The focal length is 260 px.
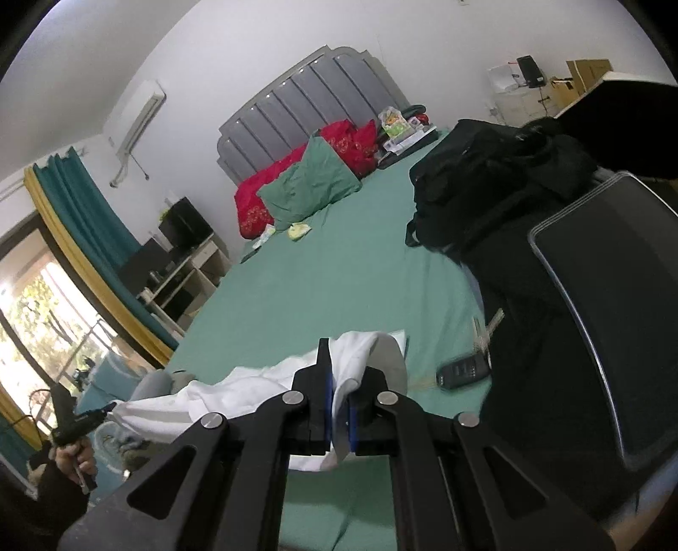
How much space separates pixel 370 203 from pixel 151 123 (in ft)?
7.254

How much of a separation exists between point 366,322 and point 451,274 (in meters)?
0.164

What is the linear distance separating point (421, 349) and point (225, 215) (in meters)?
2.172

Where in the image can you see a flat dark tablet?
(615, 304)

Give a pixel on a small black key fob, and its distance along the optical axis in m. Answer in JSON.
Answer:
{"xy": [462, 371], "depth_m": 0.247}

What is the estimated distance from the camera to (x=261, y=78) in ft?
4.621

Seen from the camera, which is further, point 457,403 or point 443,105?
point 443,105

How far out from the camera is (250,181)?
168.7 centimetres

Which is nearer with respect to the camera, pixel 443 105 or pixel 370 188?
pixel 370 188

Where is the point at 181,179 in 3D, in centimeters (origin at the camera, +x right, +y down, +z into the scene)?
(-138.5, -91.3, 189.8)

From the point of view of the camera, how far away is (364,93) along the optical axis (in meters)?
1.410

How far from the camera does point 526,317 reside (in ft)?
0.641

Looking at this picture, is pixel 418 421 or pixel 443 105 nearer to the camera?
pixel 418 421

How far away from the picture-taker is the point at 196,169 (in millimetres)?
1847

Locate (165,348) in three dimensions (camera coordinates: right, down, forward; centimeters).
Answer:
(-127.7, 49.2, 159.7)

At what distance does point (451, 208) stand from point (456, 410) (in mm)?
274

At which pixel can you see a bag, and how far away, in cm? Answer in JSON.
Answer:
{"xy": [500, 186], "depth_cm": 26.3}

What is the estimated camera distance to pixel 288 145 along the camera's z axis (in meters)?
1.699

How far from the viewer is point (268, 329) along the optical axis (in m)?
0.638

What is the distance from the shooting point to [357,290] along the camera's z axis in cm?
52.9
